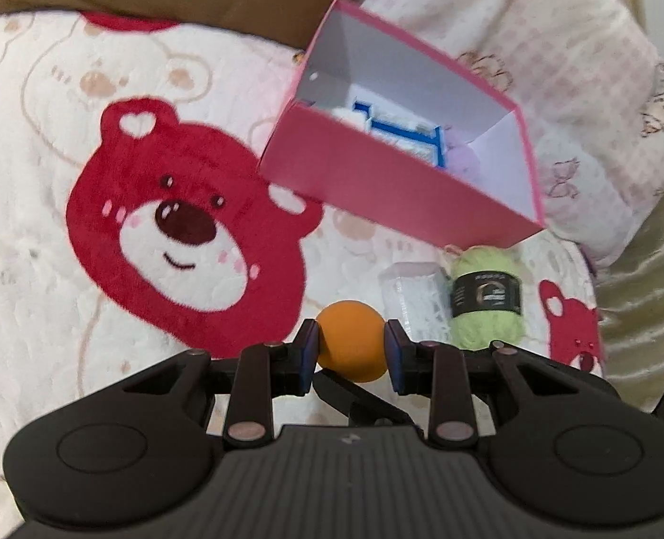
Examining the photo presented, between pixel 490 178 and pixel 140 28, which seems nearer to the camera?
pixel 140 28

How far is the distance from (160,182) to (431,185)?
235 millimetres

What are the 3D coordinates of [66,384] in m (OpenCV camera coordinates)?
(-0.185, 0.084, 0.186)

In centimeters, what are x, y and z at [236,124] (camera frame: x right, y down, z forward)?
(-9.8, -14.5, 32.8)

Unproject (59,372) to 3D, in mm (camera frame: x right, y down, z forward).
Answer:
(-192, 76, 187)

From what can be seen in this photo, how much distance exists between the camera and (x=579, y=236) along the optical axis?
0.50 meters

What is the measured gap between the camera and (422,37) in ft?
1.22

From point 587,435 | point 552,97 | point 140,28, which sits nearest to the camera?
point 587,435

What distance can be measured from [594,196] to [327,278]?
46.4cm

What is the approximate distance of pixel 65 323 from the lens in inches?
7.93

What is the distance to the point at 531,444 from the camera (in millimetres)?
53

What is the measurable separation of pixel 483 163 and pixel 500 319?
0.818ft

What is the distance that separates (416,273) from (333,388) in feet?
0.67

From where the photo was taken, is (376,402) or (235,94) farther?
(235,94)

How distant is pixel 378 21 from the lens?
0.33 m

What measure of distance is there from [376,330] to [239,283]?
15.4 cm

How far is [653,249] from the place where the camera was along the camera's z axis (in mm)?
628

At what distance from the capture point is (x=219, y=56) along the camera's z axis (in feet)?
1.13

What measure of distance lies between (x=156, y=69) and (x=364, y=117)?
24.0 cm

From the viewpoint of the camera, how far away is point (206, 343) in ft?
0.82

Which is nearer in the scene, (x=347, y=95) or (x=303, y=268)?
(x=303, y=268)

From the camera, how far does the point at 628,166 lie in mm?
410

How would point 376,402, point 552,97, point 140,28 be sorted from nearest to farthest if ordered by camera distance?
point 376,402 < point 140,28 < point 552,97
